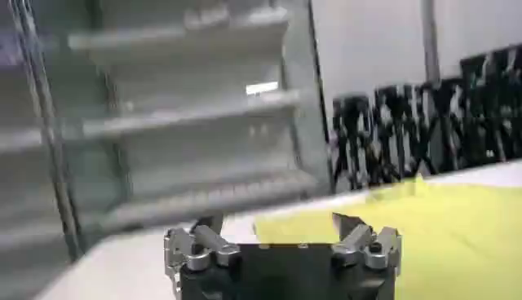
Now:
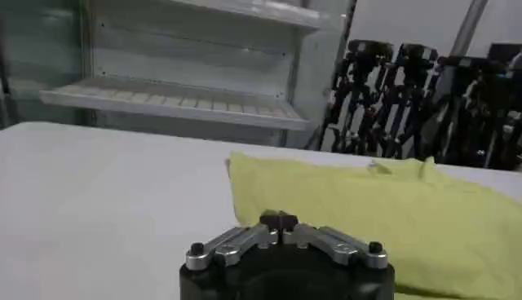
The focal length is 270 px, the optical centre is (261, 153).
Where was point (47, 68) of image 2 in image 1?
[101, 200]
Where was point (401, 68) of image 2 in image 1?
[383, 106]
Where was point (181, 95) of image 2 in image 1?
[206, 190]
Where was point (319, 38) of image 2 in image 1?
[304, 109]
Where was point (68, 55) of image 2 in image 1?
[113, 185]
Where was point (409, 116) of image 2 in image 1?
[411, 142]
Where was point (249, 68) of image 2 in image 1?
[256, 148]
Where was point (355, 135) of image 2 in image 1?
[366, 175]
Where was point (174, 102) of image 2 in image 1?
[202, 196]
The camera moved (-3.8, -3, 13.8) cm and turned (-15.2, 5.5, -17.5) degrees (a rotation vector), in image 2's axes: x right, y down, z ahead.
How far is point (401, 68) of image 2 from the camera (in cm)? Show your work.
Match in image 1: (383, 106)
Lens distortion: small
Without the rotation = (383, 106) rotated by (15.2, -5.5, 17.5) degrees = (380, 69)
Parallax in x = 380 - 401 = -21 px
Pixels from centre = 380 - 261 = 119 px
Depth = (focal length · move right - pixels from centre · move ahead) / parallax = (270 · (-3.8) - 119 · 13.8) / (-21) = (-1026 - 1642.2) / (-21) = -2668.2 / (-21) = 127.1 cm
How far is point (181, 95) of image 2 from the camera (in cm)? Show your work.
Match in image 1: (206, 190)
Lens distortion: small
Without the rotation = (206, 190) rotated by (15.2, -5.5, 17.5) degrees = (180, 96)
Parallax in x = 180 - 181 = -1 px, too small to triangulate
Depth by eye ≈ 106.3 cm
